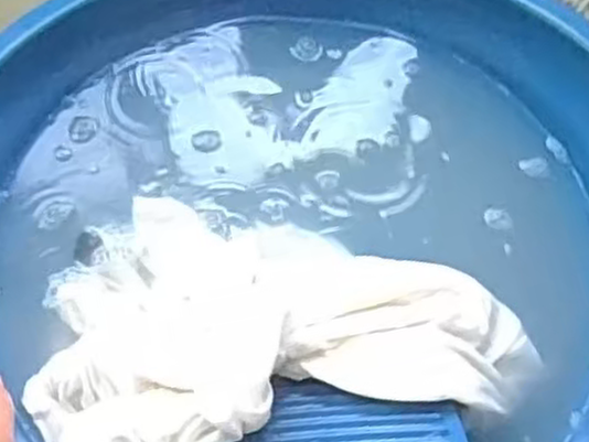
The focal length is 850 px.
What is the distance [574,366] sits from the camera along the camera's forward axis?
0.534m

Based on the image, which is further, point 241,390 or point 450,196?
point 450,196

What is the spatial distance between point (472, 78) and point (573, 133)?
0.083 metres

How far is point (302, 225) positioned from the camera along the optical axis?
577mm

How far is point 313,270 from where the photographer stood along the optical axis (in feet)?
1.824

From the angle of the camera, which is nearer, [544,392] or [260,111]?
[544,392]

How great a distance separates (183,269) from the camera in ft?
1.827

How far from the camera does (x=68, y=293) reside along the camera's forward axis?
0.532 m

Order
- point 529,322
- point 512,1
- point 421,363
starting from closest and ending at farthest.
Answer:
1. point 421,363
2. point 529,322
3. point 512,1

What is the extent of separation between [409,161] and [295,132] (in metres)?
0.083

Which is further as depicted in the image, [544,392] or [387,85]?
[387,85]

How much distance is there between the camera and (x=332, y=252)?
0.567 meters

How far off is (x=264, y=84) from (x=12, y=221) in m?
0.206

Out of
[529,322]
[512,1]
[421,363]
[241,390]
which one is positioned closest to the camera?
[241,390]

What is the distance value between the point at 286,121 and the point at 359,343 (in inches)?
7.47

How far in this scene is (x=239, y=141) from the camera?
60.1 centimetres

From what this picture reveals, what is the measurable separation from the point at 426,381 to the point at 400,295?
0.210 feet

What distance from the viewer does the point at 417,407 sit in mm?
477

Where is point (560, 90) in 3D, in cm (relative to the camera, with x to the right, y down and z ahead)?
(18.1, -8.8, 60.2)

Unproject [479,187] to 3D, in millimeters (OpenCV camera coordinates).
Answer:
(126, -22, 594)

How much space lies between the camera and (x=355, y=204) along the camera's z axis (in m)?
0.584

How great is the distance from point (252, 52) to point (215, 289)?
0.197m

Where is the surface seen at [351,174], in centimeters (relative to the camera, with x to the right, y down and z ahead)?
(3.9, -3.2, 59.3)
